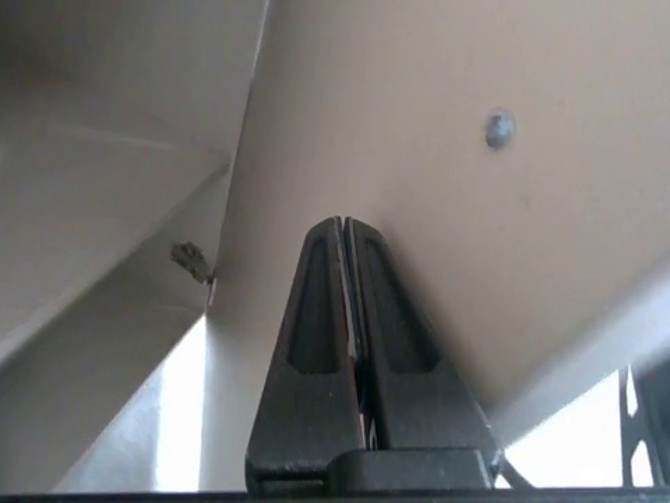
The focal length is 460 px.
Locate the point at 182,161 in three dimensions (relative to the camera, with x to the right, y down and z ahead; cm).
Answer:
(-14.6, -8.6, 42.7)

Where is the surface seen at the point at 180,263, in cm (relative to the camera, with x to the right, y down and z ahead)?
(-20.1, 1.5, 58.2)

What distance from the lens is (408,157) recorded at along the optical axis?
0.423 feet

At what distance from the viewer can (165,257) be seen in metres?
0.582

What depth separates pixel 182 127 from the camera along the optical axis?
0.457m

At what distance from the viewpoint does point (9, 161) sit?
0.320 meters

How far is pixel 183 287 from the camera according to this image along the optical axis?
0.608 meters

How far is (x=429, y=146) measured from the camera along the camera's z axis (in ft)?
0.392

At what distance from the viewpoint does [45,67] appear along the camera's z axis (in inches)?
17.03

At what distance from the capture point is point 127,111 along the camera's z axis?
1.455 ft

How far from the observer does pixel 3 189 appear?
29.9cm
